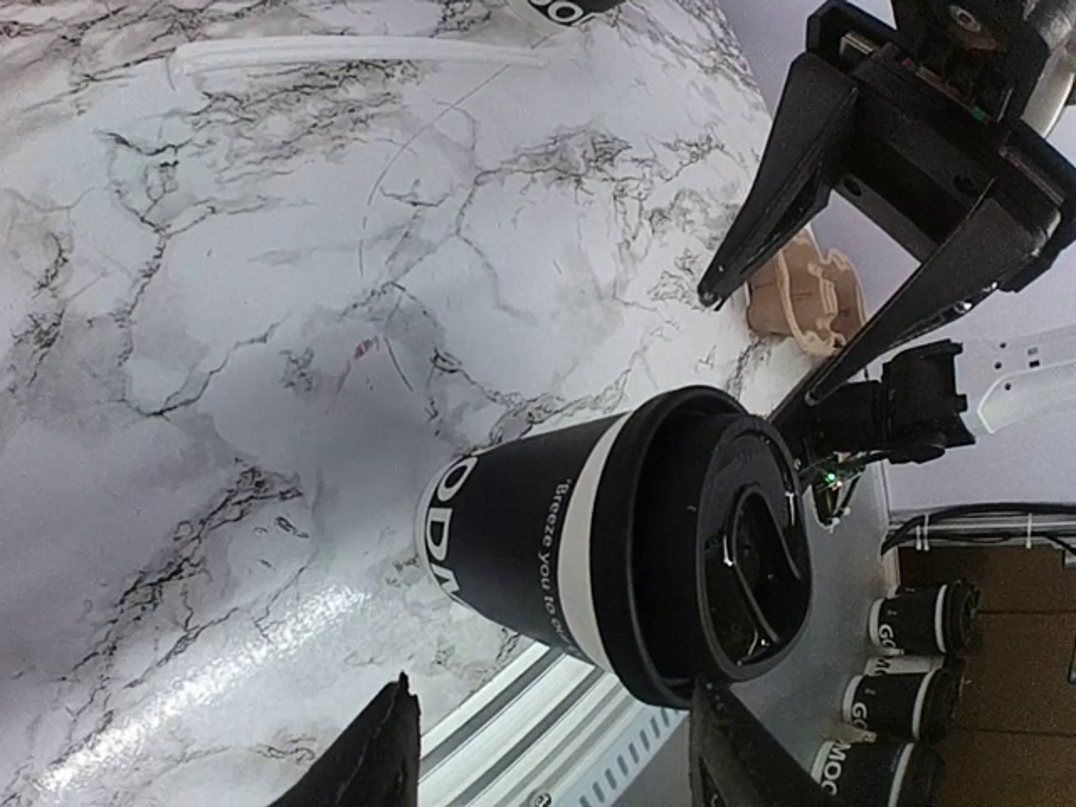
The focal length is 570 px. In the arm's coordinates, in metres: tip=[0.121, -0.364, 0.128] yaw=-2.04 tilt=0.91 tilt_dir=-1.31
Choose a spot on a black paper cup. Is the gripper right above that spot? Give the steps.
Black paper cup: at (580, 537)
Going straight down, the gripper lands at: (318, 601)
Gap right in the picture ≈ 0.024 m
Gap up in the picture ≈ 0.029 m
Picture right, in the arm's axes = (cos(yaw), sin(yaw)) = (cos(-2.04), sin(-2.04)) = (-0.452, -0.892)
Picture up, in the arm's axes = (-sin(yaw), cos(yaw)) = (0.892, -0.452)
Move = gap right × picture right + gap up × picture up = 0.024 × (-0.452, -0.892) + 0.029 × (0.892, -0.452) = (0.015, -0.035) m
Target = tip + move = (0.121, -0.364) + (0.015, -0.035) = (0.136, -0.399) m
Length of the move = √(0.015² + (-0.035)²) = 0.038 m
Lined up (within 0.02 m)? 0.038 ≥ 0.02, so no
